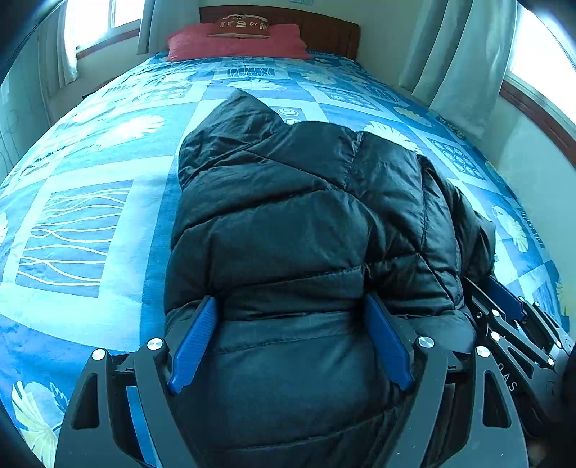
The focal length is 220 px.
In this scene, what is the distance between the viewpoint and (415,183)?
0.12 meters

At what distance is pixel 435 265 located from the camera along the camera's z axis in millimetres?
109

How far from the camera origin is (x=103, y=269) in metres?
0.14

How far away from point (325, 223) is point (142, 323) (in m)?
0.14

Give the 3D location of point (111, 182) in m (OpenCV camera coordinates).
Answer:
(-0.217, -0.071, 0.193)

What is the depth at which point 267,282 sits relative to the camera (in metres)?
0.11

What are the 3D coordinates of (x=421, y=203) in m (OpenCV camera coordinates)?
(0.080, -0.023, 0.117)

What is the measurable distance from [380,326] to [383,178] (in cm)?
8.3

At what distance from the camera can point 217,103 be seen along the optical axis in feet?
1.18

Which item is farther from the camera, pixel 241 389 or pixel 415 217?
pixel 415 217

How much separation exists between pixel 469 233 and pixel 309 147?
0.13 metres

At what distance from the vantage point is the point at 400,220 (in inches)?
4.38

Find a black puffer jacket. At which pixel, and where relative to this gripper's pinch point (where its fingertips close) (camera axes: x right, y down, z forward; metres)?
(298, 223), offset (0.004, -0.043, -0.021)

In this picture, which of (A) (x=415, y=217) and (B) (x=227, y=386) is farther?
(A) (x=415, y=217)

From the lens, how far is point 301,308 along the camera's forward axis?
104 millimetres

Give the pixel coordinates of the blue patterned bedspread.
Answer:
(90,215)

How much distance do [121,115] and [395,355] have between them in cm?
56.8

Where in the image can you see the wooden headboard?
(324, 30)

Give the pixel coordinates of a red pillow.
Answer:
[237, 45]

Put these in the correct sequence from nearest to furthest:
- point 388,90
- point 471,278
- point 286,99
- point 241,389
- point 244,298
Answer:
1. point 241,389
2. point 244,298
3. point 471,278
4. point 286,99
5. point 388,90

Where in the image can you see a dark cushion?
(239,25)

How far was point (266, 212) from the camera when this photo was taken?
113 millimetres
